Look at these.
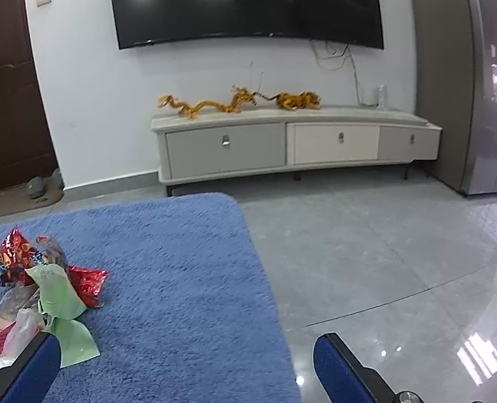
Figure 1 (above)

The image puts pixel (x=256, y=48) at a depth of 1.5 metres.
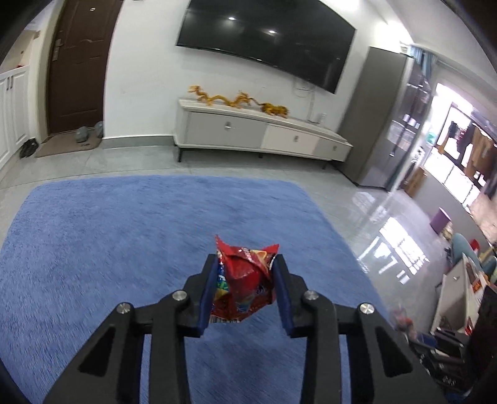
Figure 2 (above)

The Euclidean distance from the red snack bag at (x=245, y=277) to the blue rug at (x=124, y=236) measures 0.2 metres.
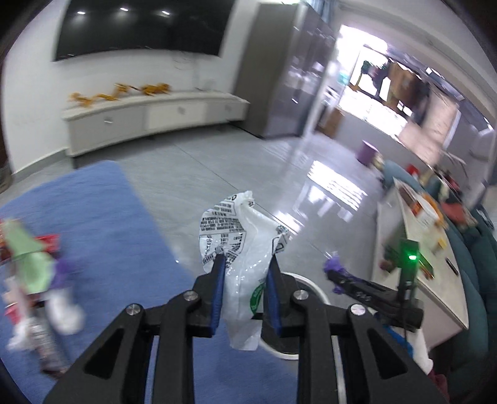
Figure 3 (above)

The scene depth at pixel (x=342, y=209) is 1.4 metres.
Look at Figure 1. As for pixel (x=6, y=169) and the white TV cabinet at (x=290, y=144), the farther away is pixel (x=6, y=169).
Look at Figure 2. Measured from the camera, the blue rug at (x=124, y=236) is 0.2 metres away.
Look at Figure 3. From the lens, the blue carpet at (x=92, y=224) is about 0.2 metres away.
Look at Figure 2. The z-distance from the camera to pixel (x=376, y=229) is 1.4 metres.
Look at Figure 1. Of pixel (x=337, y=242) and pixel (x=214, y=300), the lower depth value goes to pixel (x=214, y=300).
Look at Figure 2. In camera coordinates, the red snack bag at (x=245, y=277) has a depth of 0.1 metres.
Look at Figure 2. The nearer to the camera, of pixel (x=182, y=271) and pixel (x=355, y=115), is pixel (x=182, y=271).
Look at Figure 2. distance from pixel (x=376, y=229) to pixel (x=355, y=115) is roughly 1.4 metres
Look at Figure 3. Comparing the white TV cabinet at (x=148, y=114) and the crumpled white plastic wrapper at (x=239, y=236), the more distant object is the white TV cabinet.
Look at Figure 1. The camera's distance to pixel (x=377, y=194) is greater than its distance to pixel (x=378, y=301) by 0.7 metres.
